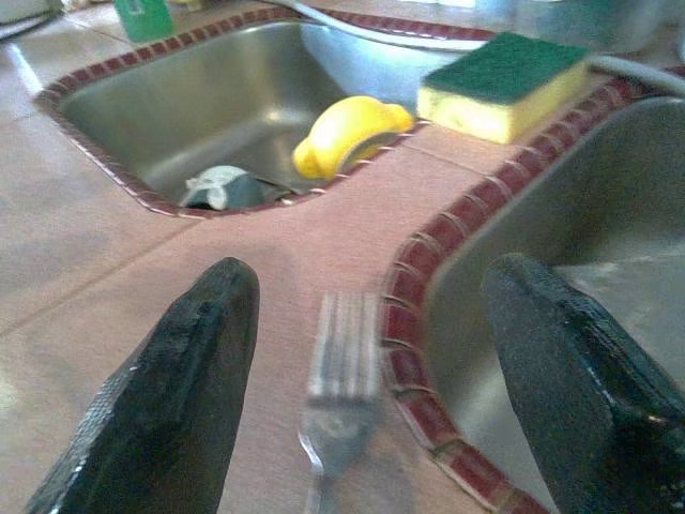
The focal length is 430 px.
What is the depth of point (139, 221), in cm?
23.6
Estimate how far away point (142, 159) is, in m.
0.530
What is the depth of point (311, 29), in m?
0.531
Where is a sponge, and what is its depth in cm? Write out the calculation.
Pixel: (504, 82)
Endpoints: (439, 125), (575, 48)
Apparent span = √((575 - 439)² + (125 - 48)²) = 156 px
Physical span ≈ 9.8 cm
Distance from the camera = focal length × physical span / apparent span = 430 × 9.8 / 156 = 27.0 cm
